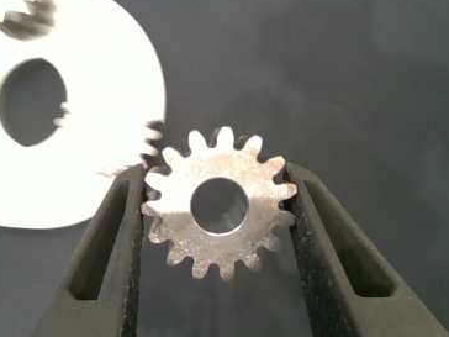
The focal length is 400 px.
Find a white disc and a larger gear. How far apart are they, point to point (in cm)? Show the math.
White disc: at (31, 188), depth: about 21.5 cm
Larger gear: at (217, 162), depth: about 10.6 cm
Offset in the image plane: about 8.9 cm
Depth offset = 21.5 - 10.6 = 10.9 cm
Straight-line distance = sqrt(offset in the image plane^2 + depth offset^2) = sqrt(8.9^2 + 10.9^2) = 14.1 cm
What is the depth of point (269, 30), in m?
0.215
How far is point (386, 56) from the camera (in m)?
0.210
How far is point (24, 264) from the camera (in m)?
0.224
